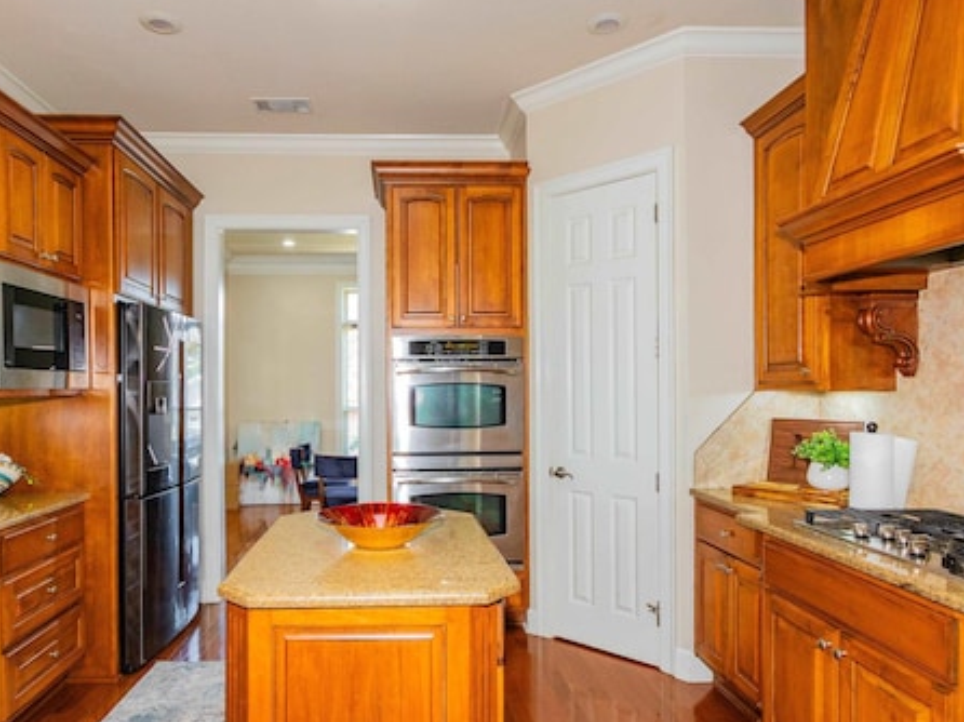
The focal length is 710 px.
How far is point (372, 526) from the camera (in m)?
2.131
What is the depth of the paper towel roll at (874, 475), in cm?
246.7
